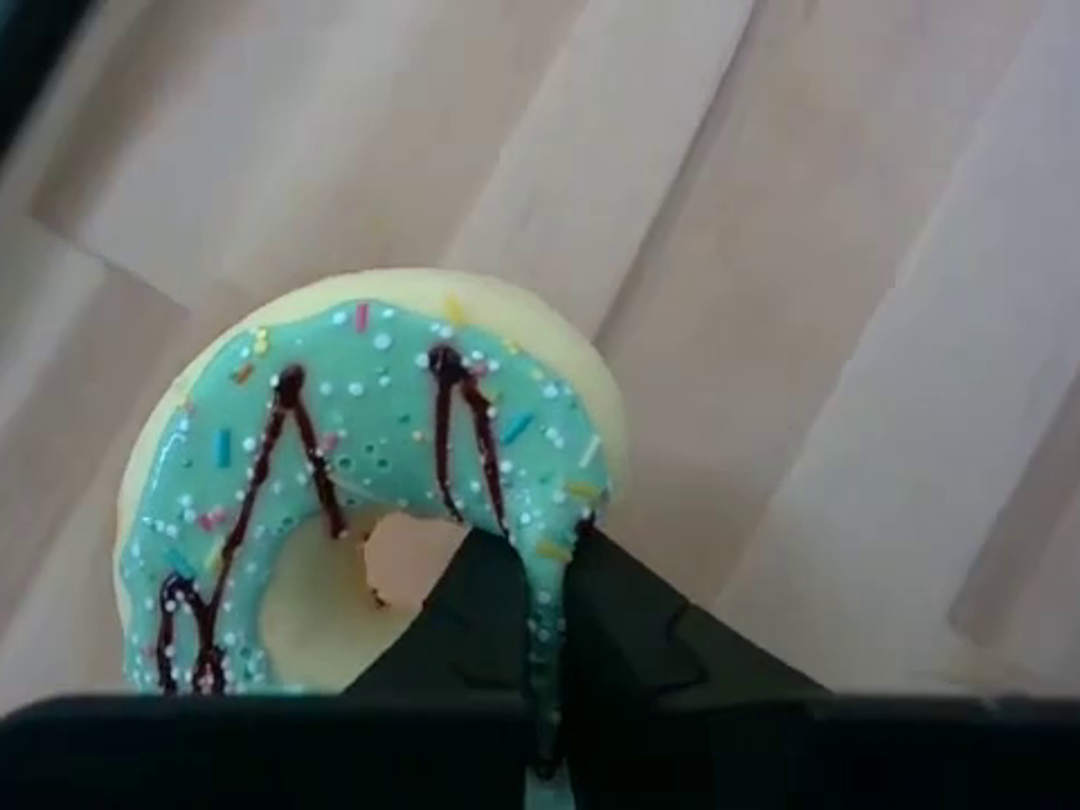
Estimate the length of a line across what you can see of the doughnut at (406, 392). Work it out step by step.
True size ≈ 6.5 cm
Edges: (126, 470), (609, 502)
Size in pixels = √((609 - 126)² + (502 - 470)²) = 484 px
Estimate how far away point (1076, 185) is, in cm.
15.4
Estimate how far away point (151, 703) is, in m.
0.036
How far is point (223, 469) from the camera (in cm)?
9.3
